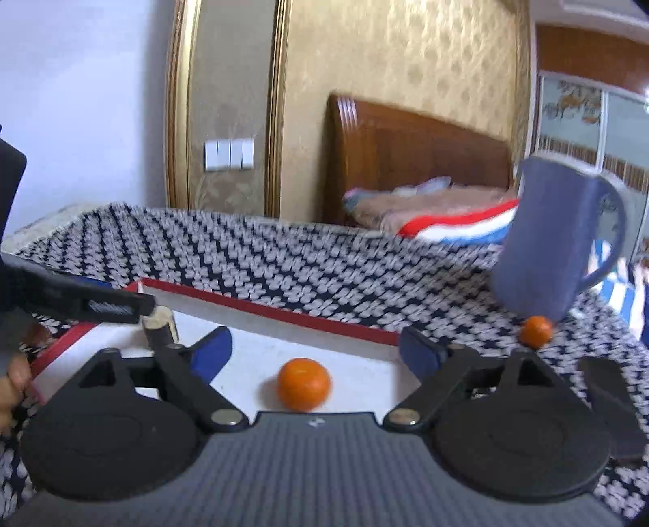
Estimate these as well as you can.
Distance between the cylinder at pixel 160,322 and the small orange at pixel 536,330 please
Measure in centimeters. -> 41.4 centimeters
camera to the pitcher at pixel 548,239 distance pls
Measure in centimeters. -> 32.3 centimeters
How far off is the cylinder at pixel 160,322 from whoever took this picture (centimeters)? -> 25.1 centimeters
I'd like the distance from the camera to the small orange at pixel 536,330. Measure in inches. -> 11.3 inches
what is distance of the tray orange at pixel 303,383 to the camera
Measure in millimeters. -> 209 millimeters
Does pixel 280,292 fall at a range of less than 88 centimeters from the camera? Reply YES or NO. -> YES
